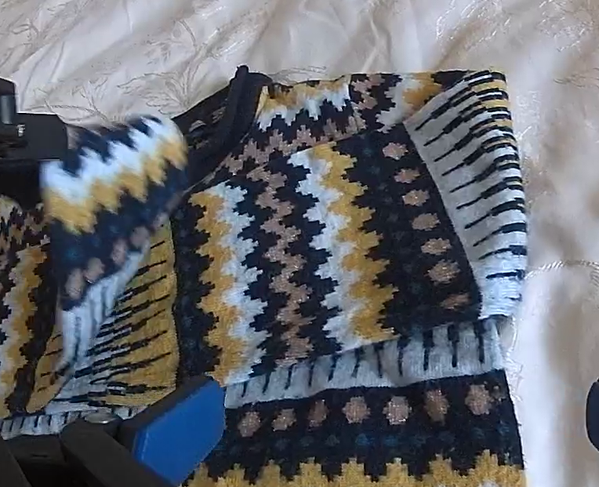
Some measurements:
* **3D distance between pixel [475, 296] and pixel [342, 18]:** 249 mm.
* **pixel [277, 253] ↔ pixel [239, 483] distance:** 121 mm.
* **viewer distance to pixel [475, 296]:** 242 mm.
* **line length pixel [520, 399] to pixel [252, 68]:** 297 mm.
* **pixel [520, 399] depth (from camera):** 234 mm.
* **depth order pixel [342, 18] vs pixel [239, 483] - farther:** Pixel [342, 18].
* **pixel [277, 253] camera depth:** 308 mm.
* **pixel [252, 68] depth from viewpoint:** 416 mm.
